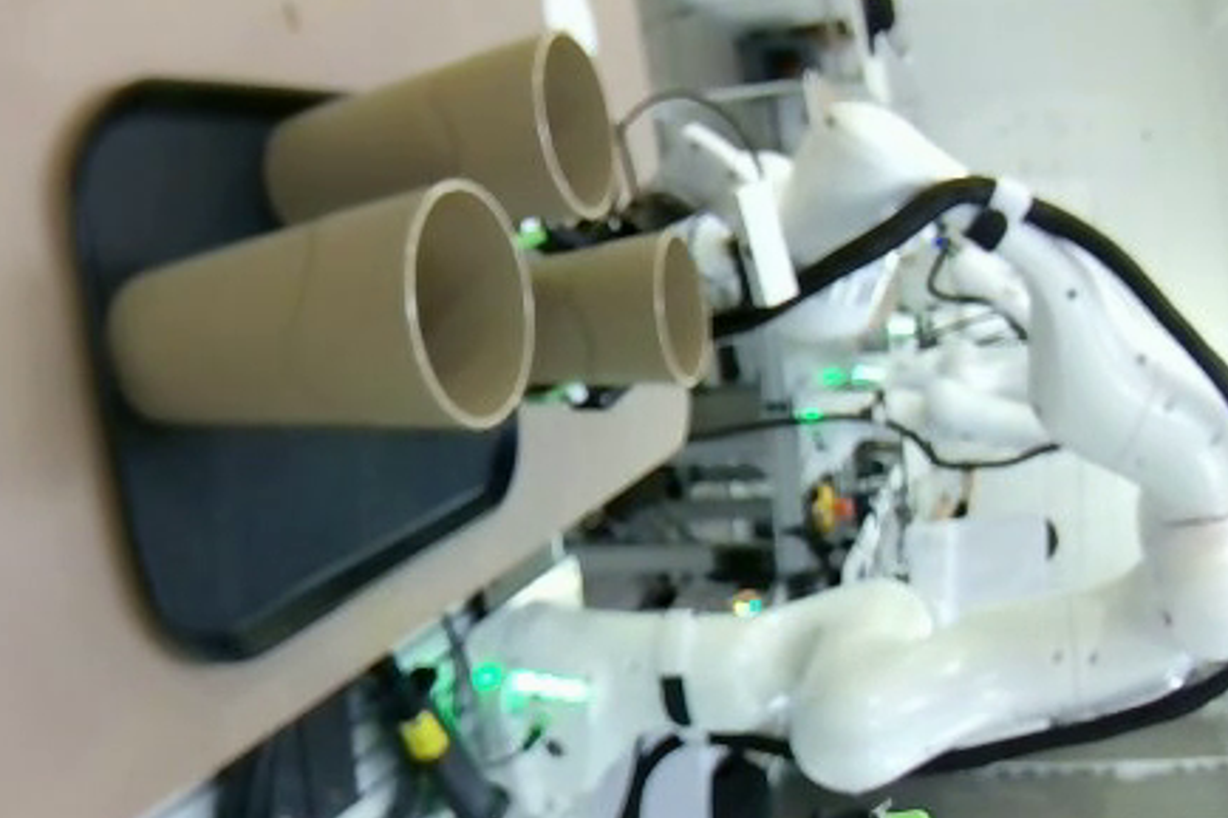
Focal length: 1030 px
Does the width of the cup @ (372, 315) exceed 10 centimeters?

Nope.

What's the distance to the black tray from the camera position in centimeters?

48.5

